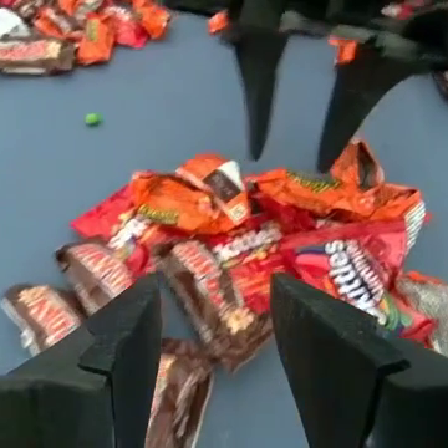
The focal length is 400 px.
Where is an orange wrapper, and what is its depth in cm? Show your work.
Position in the image: (96, 44)
Edges: (82, 37), (112, 46)
Span in the image = √((112 − 82)² + (46 − 37)²) = 31 px
Real span ≈ 3.4 cm
Depth = focal length × real span / span in the image = 400 × 3.4 / 31 = 43.9 cm
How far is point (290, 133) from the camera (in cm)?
35.5
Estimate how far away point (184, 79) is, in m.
0.414
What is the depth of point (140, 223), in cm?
28.8
